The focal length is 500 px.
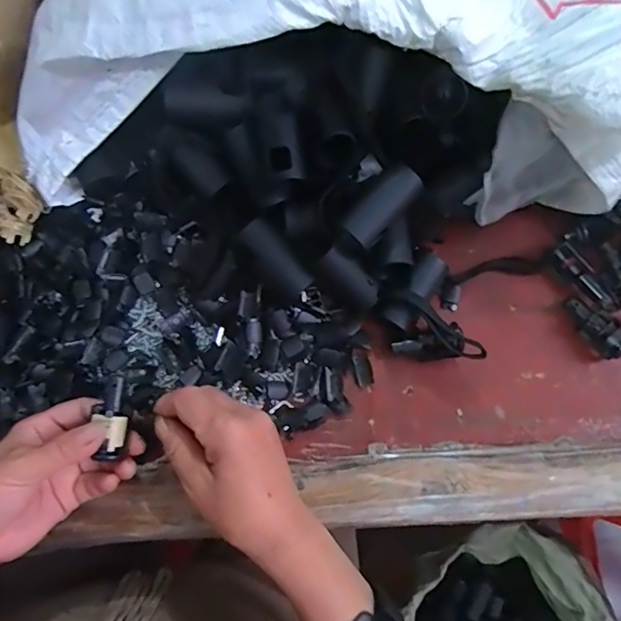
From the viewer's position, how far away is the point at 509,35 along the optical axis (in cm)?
30.0

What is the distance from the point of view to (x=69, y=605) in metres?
0.37

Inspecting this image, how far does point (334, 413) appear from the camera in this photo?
0.38 m

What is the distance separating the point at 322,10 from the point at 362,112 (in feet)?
0.35

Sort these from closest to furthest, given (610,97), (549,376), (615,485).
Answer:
(610,97), (615,485), (549,376)

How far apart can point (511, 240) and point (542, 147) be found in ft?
0.26

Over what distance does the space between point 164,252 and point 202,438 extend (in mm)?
168

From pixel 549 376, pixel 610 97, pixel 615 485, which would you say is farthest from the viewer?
pixel 549 376

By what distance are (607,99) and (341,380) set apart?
0.814ft

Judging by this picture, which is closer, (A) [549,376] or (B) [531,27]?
(B) [531,27]

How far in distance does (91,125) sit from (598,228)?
38.6 centimetres

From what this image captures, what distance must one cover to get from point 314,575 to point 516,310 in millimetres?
250

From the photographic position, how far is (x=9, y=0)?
0.34 metres

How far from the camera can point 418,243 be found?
0.38 meters

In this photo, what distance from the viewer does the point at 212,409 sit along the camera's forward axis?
29.3cm

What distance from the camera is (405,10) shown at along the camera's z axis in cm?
28.2

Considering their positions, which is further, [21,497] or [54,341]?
[54,341]

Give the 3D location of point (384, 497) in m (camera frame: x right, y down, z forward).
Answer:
(0.052, 0.131, 0.350)

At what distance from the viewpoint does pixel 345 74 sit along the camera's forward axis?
348mm

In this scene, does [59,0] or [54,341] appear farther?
[54,341]

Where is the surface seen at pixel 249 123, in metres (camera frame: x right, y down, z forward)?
(-0.042, -0.129, 0.342)

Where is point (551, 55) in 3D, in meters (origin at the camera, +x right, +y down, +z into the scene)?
(0.144, -0.153, 0.298)

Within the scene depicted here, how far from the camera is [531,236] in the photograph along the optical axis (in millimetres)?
408
